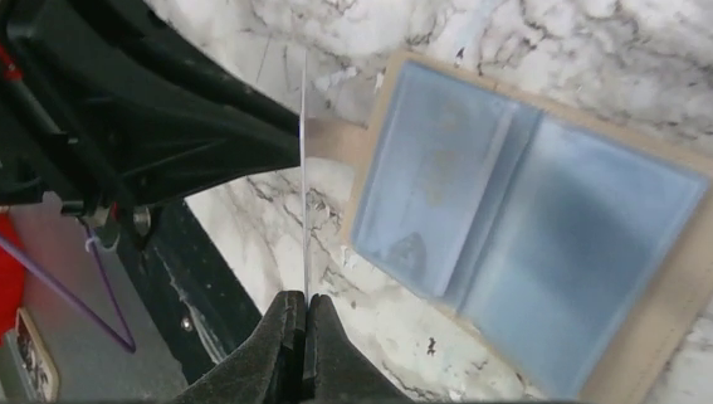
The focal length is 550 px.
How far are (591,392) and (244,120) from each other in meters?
0.17

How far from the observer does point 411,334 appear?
10.70 inches

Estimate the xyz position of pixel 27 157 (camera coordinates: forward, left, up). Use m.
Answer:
(0.205, 0.127, 0.017)

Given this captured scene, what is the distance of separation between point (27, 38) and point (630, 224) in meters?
0.20

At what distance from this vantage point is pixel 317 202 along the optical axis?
0.31 meters

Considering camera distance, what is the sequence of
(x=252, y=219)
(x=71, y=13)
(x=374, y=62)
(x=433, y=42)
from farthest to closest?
(x=252, y=219)
(x=374, y=62)
(x=433, y=42)
(x=71, y=13)

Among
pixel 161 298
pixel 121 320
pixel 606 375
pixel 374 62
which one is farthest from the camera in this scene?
pixel 121 320

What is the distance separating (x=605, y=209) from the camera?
0.19 metres

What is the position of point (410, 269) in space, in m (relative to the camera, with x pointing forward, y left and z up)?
(0.255, -0.025, -0.032)

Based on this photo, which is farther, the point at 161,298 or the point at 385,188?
the point at 161,298

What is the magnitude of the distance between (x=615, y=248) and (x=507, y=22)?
9.9cm

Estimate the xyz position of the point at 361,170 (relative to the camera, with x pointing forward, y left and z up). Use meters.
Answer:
(0.285, -0.002, 0.016)

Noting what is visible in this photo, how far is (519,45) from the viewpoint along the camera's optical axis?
0.733 feet

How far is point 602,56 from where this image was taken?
202mm

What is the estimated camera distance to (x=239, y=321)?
0.38m

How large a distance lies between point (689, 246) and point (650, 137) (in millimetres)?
39

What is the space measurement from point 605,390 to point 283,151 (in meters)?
0.16

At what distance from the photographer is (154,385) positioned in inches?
18.96

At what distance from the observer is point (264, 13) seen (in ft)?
1.09

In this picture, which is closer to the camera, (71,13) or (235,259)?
(71,13)

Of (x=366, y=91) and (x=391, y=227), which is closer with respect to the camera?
(x=391, y=227)

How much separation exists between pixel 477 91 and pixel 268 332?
0.15 metres

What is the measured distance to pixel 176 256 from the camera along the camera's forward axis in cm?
43.5
